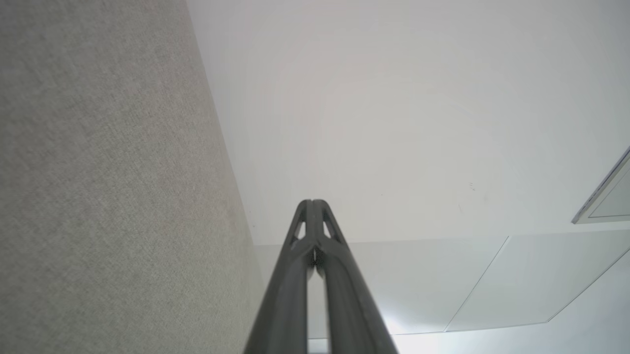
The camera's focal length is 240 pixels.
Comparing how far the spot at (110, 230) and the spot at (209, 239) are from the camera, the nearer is the spot at (110, 230).
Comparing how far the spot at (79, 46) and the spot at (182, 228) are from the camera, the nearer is the spot at (79, 46).
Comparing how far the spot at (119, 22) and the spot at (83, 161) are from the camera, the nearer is the spot at (83, 161).
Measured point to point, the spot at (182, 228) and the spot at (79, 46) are 7 inches apart.
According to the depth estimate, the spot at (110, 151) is 7 inches from the camera.
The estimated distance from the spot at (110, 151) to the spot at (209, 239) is 7 inches.
